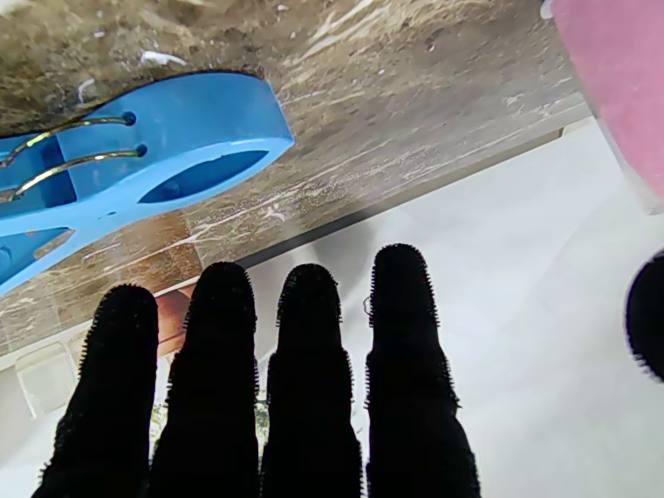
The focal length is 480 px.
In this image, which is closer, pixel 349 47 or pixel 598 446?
pixel 349 47

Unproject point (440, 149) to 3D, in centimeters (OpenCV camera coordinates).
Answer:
(9.2, -8.6, 41.7)

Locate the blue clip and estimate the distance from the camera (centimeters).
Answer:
(31, 168), 14.4 centimeters

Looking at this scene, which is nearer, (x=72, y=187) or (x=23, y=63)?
(x=23, y=63)

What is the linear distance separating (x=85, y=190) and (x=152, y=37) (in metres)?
0.051

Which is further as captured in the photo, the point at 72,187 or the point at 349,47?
the point at 349,47

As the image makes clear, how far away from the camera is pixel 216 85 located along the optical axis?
0.515 feet

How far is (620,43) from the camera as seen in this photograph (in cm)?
18.0

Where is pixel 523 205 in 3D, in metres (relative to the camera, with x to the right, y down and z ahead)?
(0.258, -0.059, 0.656)

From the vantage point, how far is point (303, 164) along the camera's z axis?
0.966ft

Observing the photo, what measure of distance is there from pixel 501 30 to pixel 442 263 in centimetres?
43.6

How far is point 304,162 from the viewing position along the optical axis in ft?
0.959

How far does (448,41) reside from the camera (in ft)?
0.701

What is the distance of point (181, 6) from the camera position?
125 millimetres

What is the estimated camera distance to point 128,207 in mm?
166

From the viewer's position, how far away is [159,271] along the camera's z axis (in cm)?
41.5

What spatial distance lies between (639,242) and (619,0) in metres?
0.573

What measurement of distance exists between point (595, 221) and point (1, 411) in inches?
31.97
